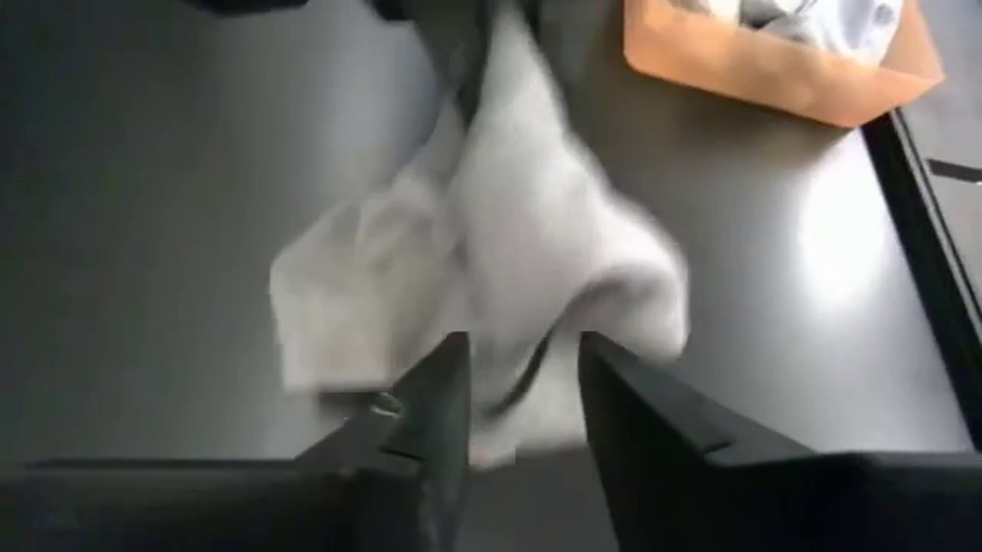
Prompt: How much more must the gripper move forward for its fingers to be level with the orange basket at pixel [691, 48] (cm)?
Response: 33.5 cm

Prompt: Where is the orange basket at pixel [691, 48] left-right relative to the gripper fingers, and how far (cm)?
Response: right by 15.0 cm

Prompt: Relative to the claw's center line in the wrist camera, how far up or down is the orange basket at pixel [691, 48] (cm)?
Response: up by 8.4 cm

